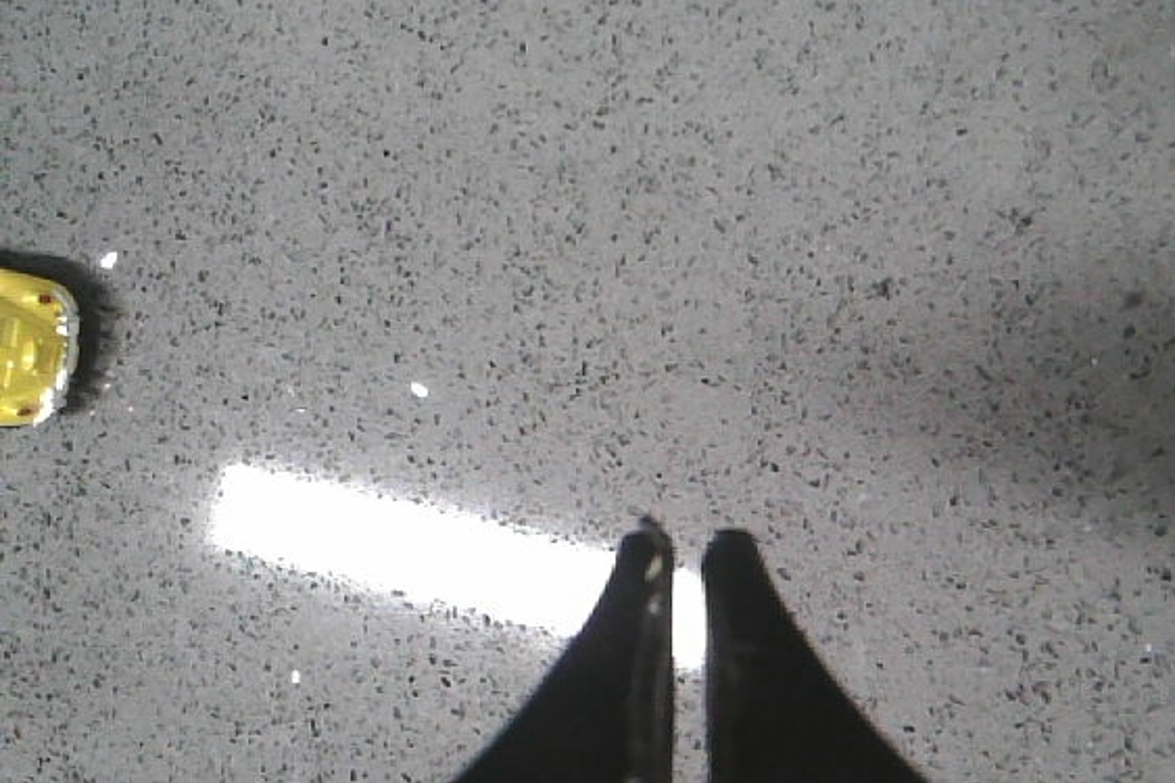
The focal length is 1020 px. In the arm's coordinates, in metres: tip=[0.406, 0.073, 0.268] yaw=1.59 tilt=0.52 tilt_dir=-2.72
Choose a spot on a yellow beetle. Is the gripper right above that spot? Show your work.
Yellow beetle: at (38, 314)
Spot straight below the gripper: (808, 512)
Gap right in the image ~ -0.210 m
Gap up in the image ~ 0.061 m
Image right, in the arm's axes = (cos(yaw), sin(yaw)) = (cos(1.59), sin(1.59)) = (-0.019, 1.000)
Image up, in the arm's axes = (-sin(yaw), cos(yaw)) = (-1.000, -0.019)
Move = gap right * image right + gap up * image up = -0.210 * (-0.019, 1.000) + 0.061 * (-1.000, -0.019) = (-0.057, -0.211) m
New position = tip + move = (0.406, 0.073) + (-0.057, -0.211) = (0.349, -0.138) m
Distance to move = sqrt((-0.057)**2 + (-0.211)**2) = 0.219 m
Lined up (within 0.02 m)? 0.219 >= 0.02, so no
